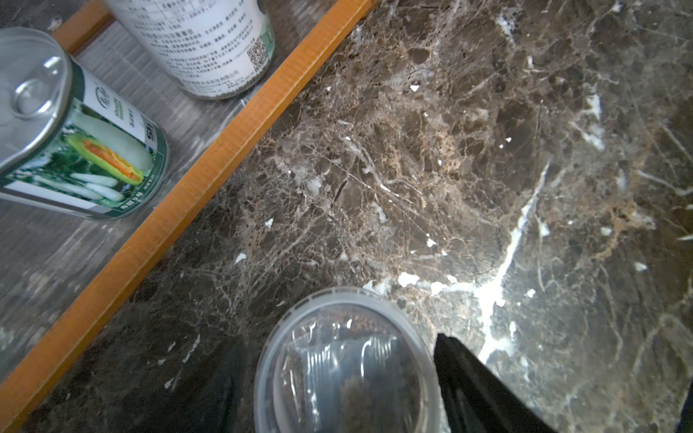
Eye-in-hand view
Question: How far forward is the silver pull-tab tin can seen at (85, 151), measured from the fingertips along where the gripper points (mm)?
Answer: 54 millimeters along the approach axis.

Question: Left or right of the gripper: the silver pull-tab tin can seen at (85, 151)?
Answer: Left, I think.

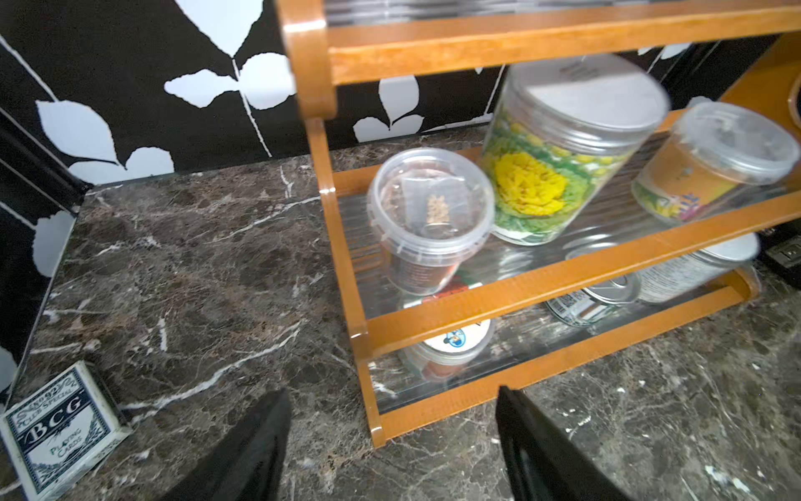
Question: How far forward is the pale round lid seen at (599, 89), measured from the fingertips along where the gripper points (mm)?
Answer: 106 millimeters along the approach axis.

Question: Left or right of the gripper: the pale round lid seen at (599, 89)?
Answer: Right, I think.

